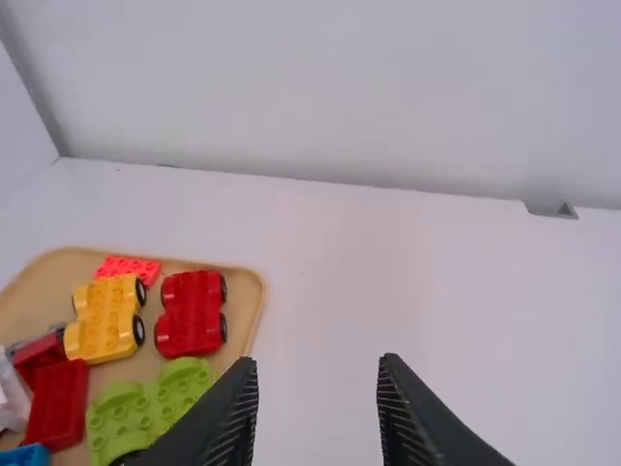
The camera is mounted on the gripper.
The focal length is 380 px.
the yellow wheeled block at (104, 320) fingertip range (cm): 32.1
